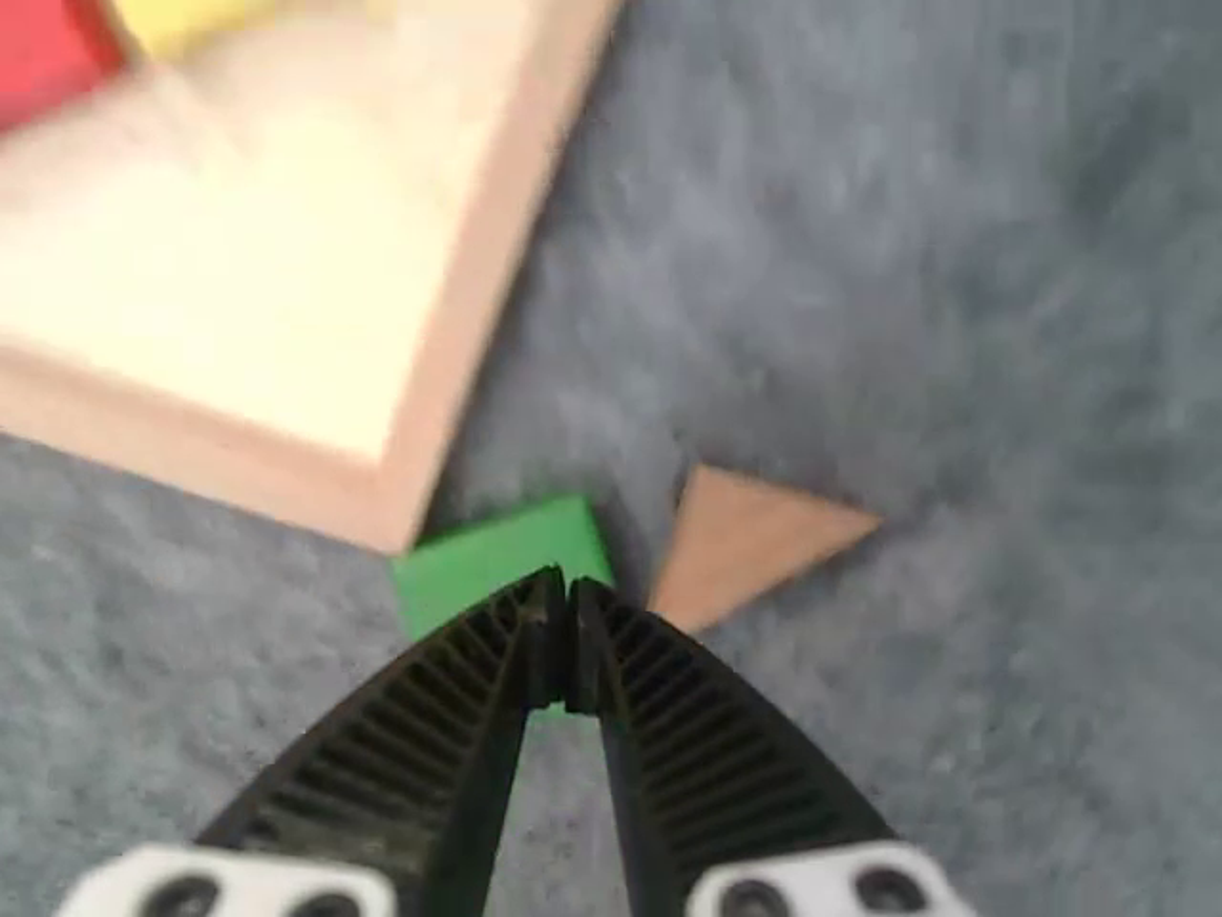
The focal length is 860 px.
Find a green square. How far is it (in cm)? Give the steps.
Location: (447, 574)
Opposite edges: (397, 593), (599, 537)
Apparent size = √((599 − 397)² + (593 − 537)²) = 210 px
Actual size ≈ 3.6 cm
Depth = focal length × actual size ÷ apparent size = 860 × 3.6 ÷ 210 = 14.7 cm
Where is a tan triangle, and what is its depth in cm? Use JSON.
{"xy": [749, 533], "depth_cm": 14.8}
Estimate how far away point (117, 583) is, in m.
0.15
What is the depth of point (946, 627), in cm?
16.3
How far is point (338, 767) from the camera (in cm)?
8.8
